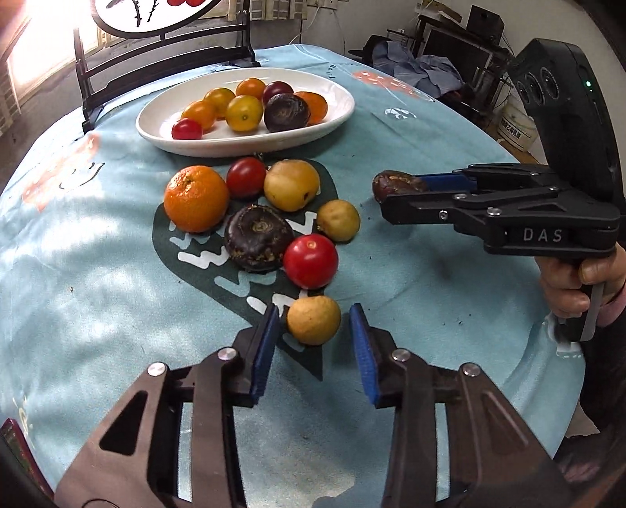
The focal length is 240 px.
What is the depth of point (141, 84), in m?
0.292
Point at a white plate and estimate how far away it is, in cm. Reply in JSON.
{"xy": [155, 120], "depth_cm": 20.8}
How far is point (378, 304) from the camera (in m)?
0.139
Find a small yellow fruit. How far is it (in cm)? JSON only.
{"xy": [313, 318], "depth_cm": 11.0}
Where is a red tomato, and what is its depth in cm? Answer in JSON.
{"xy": [312, 260], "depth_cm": 12.3}
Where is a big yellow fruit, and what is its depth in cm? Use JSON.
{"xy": [292, 182], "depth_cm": 15.3}
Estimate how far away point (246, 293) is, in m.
0.134
